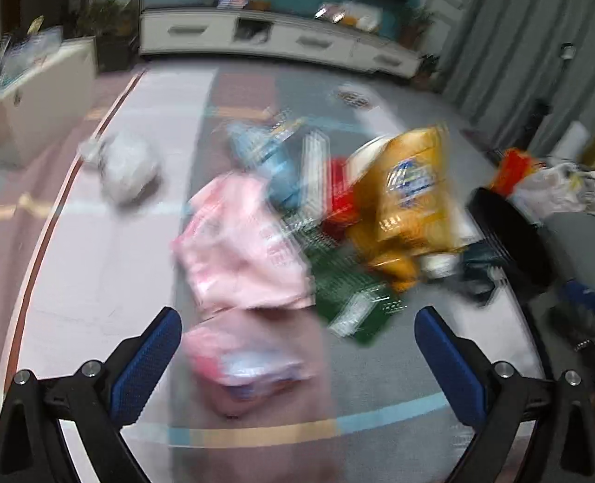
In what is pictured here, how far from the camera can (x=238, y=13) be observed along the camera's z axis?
4.261 ft

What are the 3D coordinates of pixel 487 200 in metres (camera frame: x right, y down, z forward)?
(0.371, -0.076, 0.466)

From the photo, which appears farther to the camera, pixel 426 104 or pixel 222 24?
pixel 426 104

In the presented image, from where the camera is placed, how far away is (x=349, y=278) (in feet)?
0.782

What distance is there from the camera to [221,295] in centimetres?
20.2

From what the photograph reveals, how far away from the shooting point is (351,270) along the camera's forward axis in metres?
0.238

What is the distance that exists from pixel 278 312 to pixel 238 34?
187.2 cm

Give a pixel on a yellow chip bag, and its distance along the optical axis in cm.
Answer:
(411,200), 22.4 cm

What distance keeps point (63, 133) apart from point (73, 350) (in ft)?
1.046

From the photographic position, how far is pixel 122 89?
1.322ft

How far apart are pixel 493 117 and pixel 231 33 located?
212.3 cm

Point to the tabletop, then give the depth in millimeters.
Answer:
(90, 265), 213 millimeters

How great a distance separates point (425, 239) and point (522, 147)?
194.5 centimetres

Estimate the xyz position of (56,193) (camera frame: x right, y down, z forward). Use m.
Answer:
(-0.284, -0.053, 0.243)

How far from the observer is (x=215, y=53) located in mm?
1523

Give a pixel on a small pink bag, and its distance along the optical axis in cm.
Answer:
[248, 358], 14.7 cm

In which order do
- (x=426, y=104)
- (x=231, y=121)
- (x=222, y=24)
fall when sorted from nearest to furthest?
(x=231, y=121) < (x=222, y=24) < (x=426, y=104)

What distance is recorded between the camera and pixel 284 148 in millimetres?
309

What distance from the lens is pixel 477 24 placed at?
5.259ft

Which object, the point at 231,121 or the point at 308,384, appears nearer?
the point at 308,384

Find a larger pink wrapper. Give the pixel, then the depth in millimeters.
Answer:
(239, 247), 209 millimeters
